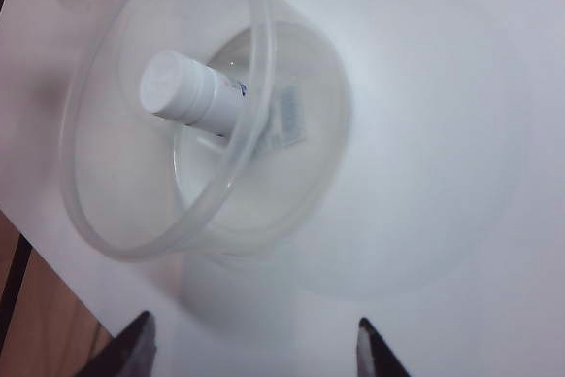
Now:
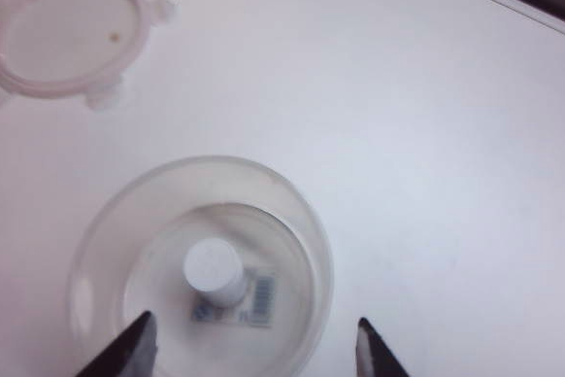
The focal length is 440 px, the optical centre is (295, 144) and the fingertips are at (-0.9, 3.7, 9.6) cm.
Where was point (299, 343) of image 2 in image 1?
[339, 141]
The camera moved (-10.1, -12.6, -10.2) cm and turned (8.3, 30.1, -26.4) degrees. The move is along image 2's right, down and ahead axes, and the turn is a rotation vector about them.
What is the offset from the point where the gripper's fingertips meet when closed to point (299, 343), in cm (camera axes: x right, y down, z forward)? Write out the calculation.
Match in image 1: (339, 141)
Lens distortion: small
With the camera's turn undone = (339, 141) rotated by (-8.3, -30.1, 26.4) degrees = (84, 172)
Disparity in x = 84 - 299 = -215 px
Pixels from centre = 84 - 295 = -211 px
Depth = (focal length · move right - pixels from centre · move ahead) / disparity = (440 · (-10.1) - (-211) · (-10.2)) / (-215) = (-4444 - 2152.2) / (-215) = -6596.2 / (-215) = 30.7 cm
Right of the camera = (x - centre x) · depth / focal length = (299 - 295) · 30.7 / 440 = 0.3 cm
Down from the camera = (y - centre y) · depth / focal length = (343 - 144) · 30.7 / 440 = 13.9 cm
From the fingertips = (right, down, depth) - fingertips = (0.3, 13.9, 30.7) - (-0.9, 3.7, 9.6) = (1.2, 10.2, 21.1) cm
Between the fingers? no
